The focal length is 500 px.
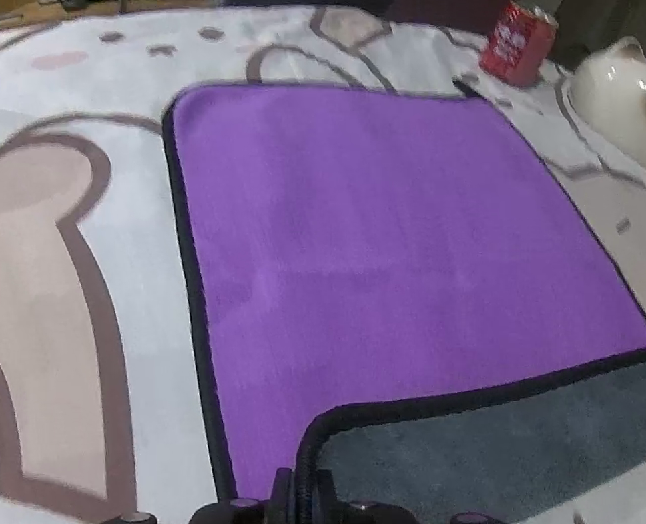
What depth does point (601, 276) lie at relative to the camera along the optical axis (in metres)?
0.307

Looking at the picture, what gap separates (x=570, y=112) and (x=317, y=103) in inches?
13.11

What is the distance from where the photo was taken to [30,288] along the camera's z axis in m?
0.202

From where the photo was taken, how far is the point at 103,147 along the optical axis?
278 mm

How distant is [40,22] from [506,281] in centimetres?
190.6

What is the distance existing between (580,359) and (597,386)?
26mm

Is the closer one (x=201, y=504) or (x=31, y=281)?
(x=201, y=504)

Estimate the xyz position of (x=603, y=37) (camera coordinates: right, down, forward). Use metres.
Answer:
(1.728, -1.511, 2.549)

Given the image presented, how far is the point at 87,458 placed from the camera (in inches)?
6.24

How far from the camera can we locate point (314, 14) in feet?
1.547

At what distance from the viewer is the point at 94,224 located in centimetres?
23.5

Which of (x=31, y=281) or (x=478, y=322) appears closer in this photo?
(x=31, y=281)

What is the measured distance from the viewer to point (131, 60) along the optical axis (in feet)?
1.171

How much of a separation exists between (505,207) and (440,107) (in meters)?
0.118

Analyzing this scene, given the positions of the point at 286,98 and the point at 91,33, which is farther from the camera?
the point at 91,33

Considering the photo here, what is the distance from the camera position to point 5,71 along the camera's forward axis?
32.6 cm

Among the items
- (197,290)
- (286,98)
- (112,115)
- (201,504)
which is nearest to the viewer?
(201,504)

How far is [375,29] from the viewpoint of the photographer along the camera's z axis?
1.611ft

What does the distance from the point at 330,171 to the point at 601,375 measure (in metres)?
0.191

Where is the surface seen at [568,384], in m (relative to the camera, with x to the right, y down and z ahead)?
(0.124, 0.056, 0.222)

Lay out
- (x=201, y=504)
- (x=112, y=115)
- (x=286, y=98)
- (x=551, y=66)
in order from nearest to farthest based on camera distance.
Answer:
1. (x=201, y=504)
2. (x=112, y=115)
3. (x=286, y=98)
4. (x=551, y=66)

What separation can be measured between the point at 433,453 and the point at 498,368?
2.69 inches

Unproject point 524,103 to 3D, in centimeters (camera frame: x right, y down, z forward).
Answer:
(20.7, -17.3, 47.4)
